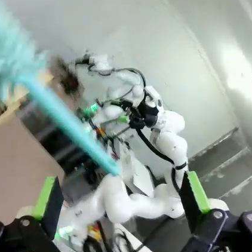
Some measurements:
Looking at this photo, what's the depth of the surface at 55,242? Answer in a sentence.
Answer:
It's 2.9 feet away.
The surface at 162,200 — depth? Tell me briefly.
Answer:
Maybe 3.4 feet.
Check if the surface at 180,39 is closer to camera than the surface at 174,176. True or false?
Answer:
false
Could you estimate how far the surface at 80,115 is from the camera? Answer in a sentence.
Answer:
I'd say 7.6 feet.
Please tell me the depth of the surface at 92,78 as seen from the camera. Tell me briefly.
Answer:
11.4 feet.
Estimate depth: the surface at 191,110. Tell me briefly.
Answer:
12.9 feet, roughly.
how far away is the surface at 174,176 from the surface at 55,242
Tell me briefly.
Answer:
2.1 feet
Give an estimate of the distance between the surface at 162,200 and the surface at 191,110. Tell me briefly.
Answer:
Roughly 10.3 feet in a straight line.
